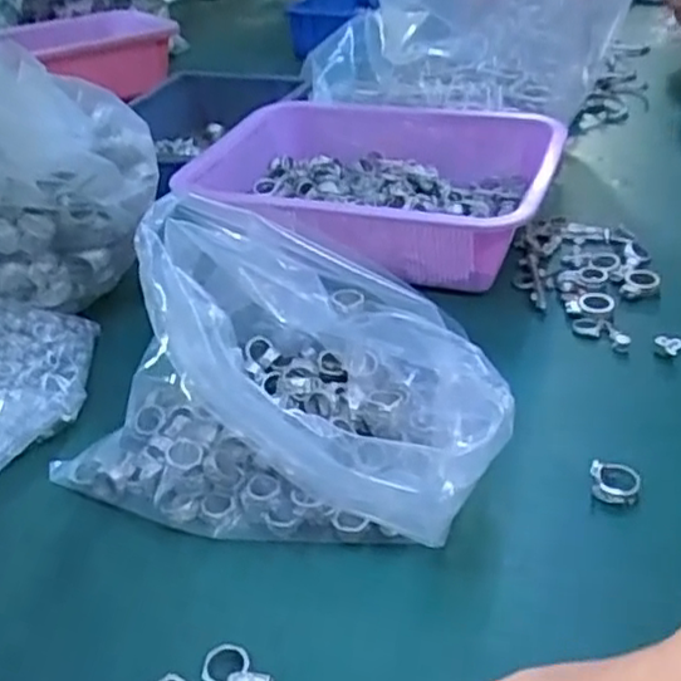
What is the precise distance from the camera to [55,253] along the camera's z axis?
57.7 centimetres

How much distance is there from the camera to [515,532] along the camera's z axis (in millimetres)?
438

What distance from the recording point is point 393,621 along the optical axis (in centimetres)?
40.2

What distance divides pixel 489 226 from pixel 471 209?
0.428ft

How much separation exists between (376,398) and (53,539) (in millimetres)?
206

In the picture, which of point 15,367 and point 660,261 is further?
point 660,261

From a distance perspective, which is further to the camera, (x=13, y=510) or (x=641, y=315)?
(x=641, y=315)

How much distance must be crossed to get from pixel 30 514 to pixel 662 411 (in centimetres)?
39.5

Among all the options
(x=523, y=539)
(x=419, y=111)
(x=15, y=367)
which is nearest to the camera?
(x=523, y=539)

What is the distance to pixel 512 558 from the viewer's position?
1.396 ft

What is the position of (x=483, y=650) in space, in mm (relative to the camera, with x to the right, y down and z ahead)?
(69, 150, 385)

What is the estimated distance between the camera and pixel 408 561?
42.8cm

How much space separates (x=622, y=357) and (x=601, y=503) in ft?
0.456

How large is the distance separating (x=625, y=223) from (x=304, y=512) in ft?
1.336

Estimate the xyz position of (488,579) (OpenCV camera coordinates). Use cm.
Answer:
(7.7, 12.4, 41.4)

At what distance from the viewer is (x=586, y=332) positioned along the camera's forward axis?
575 millimetres

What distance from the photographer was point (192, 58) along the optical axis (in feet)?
4.089

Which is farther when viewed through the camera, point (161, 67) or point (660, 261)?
point (161, 67)

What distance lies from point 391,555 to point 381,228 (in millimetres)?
263

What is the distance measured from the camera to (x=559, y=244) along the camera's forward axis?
0.673m

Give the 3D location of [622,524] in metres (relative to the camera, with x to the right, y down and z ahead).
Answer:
(0.155, 0.101, 0.438)

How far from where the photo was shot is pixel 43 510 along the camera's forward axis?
479 millimetres

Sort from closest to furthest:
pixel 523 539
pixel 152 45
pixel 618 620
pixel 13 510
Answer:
pixel 618 620, pixel 523 539, pixel 13 510, pixel 152 45
